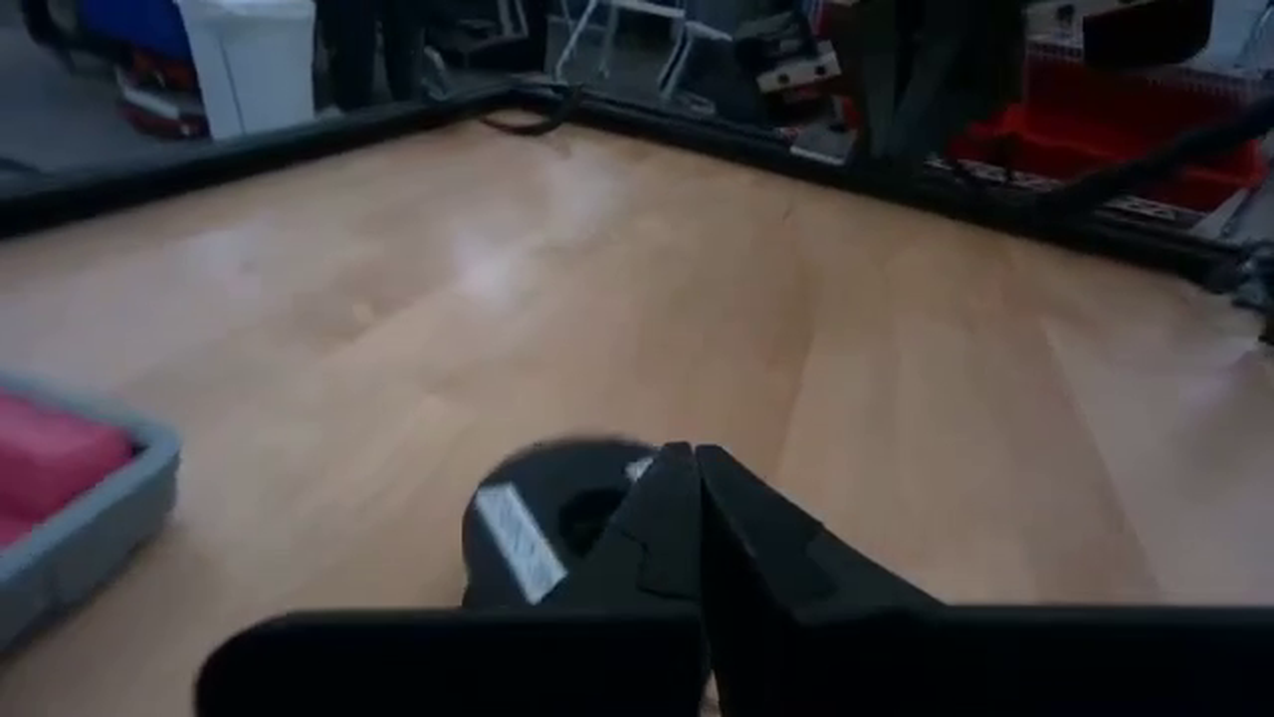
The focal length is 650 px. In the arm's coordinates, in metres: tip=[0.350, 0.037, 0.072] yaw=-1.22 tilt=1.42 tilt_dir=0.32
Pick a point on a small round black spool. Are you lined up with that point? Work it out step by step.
Small round black spool: pixel (546, 500)
Spot straight below the gripper: below the image
Gap right in the image ≈ -0.026 m
Gap up in the image ≈ 0.034 m
Image right, in the arm's axes = (cos(yaw), sin(yaw)) = (cos(-1.22), sin(-1.22)) = (0.344, -0.939)
Image up, in the arm's axes = (-sin(yaw), cos(yaw)) = (0.939, 0.344)
Move = gap right × image right + gap up × image up = -0.026 × (0.344, -0.939) + 0.034 × (0.939, 0.344) = (0.023, 0.036) m
New position = tip + move = (0.350, 0.037) + (0.023, 0.036) = (0.373, 0.073) m
Distance to move = √(0.023² + 0.036²) = 0.043 m
Lined up (within 0.02 m)? 0.043 ≥ 0.02, so no
